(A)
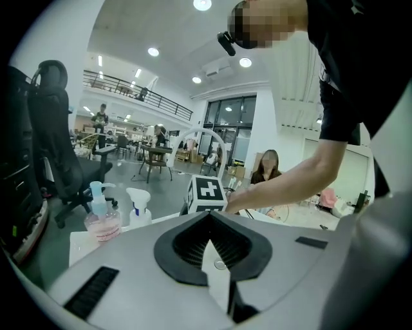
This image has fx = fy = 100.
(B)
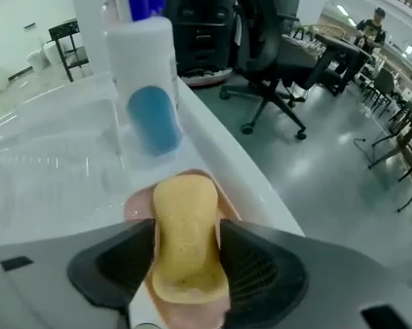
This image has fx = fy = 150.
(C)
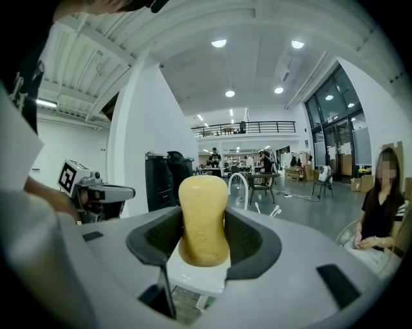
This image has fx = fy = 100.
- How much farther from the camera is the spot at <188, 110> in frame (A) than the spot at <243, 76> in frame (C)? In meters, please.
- 2.38 m
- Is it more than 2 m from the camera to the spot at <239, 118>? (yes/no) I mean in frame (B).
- no
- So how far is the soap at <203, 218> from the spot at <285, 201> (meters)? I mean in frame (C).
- 2.61 m
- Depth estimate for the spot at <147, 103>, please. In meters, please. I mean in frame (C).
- 0.88 m
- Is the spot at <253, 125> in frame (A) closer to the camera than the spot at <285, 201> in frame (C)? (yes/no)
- no
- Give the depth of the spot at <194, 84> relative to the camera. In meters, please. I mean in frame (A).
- 5.28 m
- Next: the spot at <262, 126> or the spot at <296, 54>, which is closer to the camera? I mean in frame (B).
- the spot at <296, 54>
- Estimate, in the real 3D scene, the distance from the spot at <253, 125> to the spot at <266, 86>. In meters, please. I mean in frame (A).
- 2.24 m
